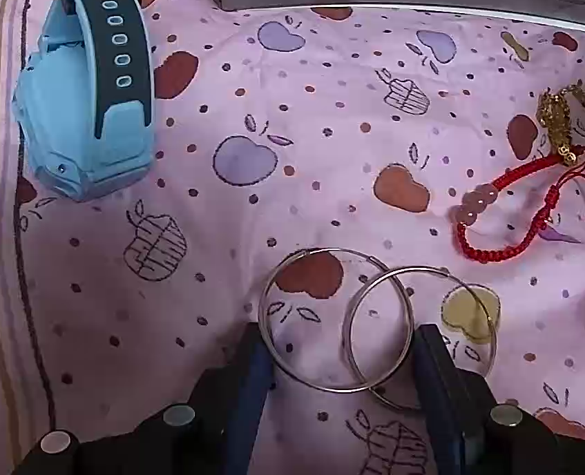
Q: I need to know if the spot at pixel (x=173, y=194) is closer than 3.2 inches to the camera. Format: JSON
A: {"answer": false}
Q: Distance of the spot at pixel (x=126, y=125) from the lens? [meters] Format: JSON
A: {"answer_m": 0.107}
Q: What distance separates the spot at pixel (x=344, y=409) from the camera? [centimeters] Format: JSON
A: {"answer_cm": 10.3}
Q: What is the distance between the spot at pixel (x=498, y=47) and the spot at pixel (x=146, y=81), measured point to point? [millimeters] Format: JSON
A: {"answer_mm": 154}
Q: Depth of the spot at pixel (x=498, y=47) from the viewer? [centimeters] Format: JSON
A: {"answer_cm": 16.7}
